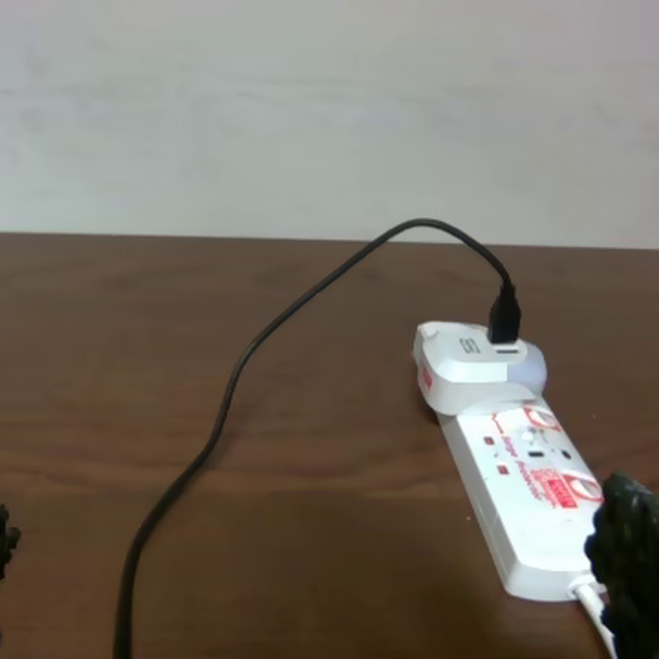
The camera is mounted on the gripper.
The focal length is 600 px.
Operator: how far in front of the tool tip is the white adapter at column 471, row 357, along the approach
[centimetres] A rough figure will do.
Robot: 23cm
Operator: what sideways move puts the gripper in line with the white adapter at column 471, row 357 (centimetres)? A rough figure will do.
Robot: Right: 11cm
